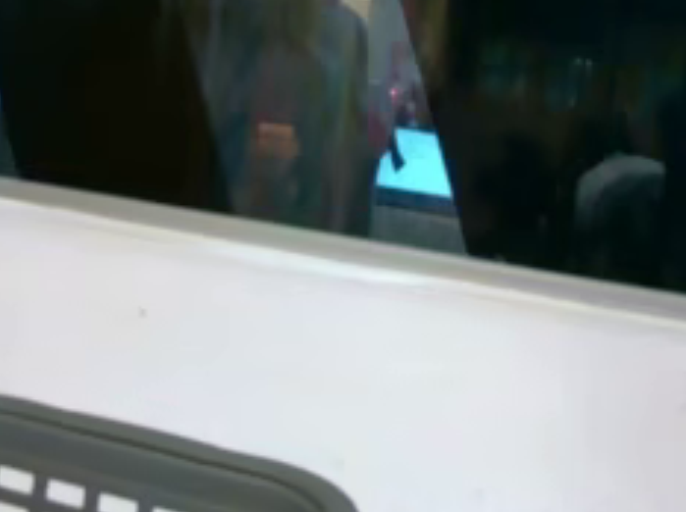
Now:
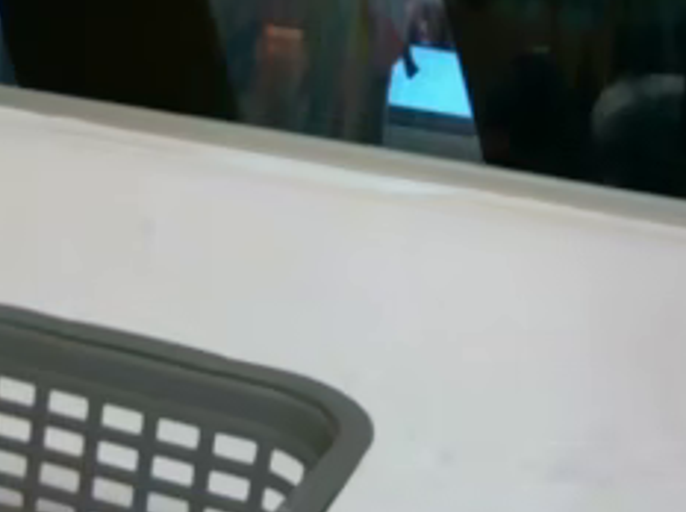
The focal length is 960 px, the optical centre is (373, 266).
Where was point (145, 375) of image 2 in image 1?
[140, 464]
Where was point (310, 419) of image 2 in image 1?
[299, 508]
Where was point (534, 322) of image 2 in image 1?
[516, 408]
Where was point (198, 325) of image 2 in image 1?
[190, 410]
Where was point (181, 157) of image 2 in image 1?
[176, 248]
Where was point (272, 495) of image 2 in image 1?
out of view
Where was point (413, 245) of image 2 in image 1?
[399, 334]
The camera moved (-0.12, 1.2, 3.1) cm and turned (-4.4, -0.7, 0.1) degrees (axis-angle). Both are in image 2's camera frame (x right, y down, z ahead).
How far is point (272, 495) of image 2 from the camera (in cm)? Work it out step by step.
Match in image 1: out of view, so can't triangulate
Estimated depth ≈ 53.7 cm
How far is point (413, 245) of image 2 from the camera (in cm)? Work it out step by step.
Match in image 1: (399, 334)
Lens distortion: small
Without the rotation = (399, 334) rotated by (4.4, 0.7, -0.1) degrees = (411, 260)
Disparity in y = 260 - 245 = 15 px
Pixels from centre = 260 - 266 = -6 px
Depth = (focal length × move down - pixels from centre × move ahead) / disparity = (960 × 1.2 - (-6) × 3.1) / 15 = (1152 - (-18.6)) / 15 = 1170.6 / 15 = 78.0 cm
